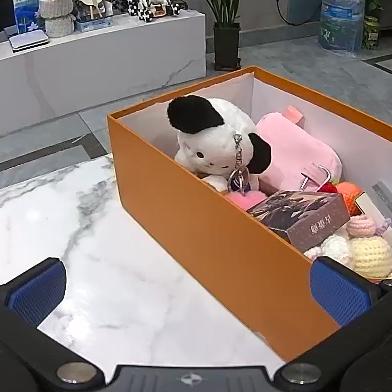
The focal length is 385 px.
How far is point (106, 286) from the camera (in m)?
0.344
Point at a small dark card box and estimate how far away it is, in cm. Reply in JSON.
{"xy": [302, 218], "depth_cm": 25.9}
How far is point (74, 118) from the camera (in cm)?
145.2
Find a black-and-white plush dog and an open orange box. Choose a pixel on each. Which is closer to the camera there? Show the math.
Black-and-white plush dog: at (214, 141), depth ~ 34.0 cm
Open orange box: at (214, 238), depth ~ 29.1 cm
Comparison: 29.1 < 34.0
Closer: open orange box
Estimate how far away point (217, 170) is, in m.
0.360
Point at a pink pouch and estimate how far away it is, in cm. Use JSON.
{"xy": [296, 146], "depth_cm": 41.7}
